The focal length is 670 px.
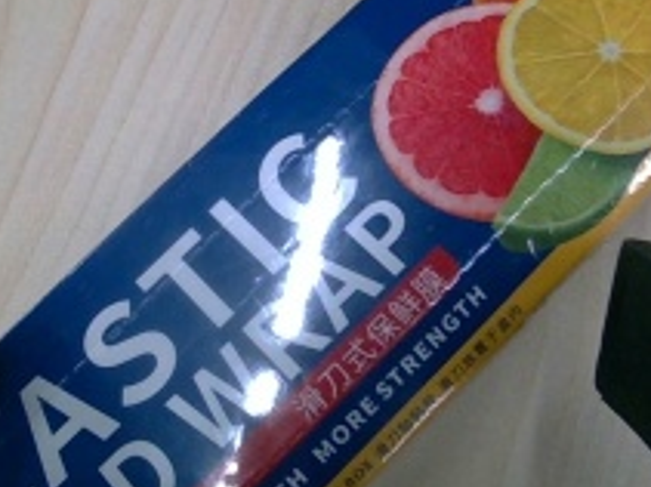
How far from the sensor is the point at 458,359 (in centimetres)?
9.4

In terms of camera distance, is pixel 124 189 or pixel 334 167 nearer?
pixel 334 167

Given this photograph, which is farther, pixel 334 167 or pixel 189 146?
pixel 189 146

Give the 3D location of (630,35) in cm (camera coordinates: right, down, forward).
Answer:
(4.3, -3.0, 10.3)

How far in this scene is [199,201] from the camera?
0.312 ft

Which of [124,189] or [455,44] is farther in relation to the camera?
[124,189]

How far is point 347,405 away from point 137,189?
0.078 metres

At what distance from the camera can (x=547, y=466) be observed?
14.2cm

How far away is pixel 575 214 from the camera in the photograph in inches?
3.87

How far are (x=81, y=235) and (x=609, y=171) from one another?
0.102 metres

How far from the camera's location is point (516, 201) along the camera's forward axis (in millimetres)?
97

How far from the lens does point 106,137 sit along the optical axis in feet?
0.481

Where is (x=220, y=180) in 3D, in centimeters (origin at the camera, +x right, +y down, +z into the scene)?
(-1.5, -0.9, 9.6)

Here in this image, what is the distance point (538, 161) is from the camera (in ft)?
0.323

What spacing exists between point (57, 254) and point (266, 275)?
70 millimetres

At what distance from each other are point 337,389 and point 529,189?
0.038 metres

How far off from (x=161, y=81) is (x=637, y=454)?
0.126m

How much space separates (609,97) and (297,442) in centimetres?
6.5

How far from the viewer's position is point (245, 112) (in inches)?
3.90

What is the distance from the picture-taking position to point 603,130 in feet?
0.329

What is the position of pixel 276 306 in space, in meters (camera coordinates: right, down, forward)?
(-0.007, 0.009, 0.092)
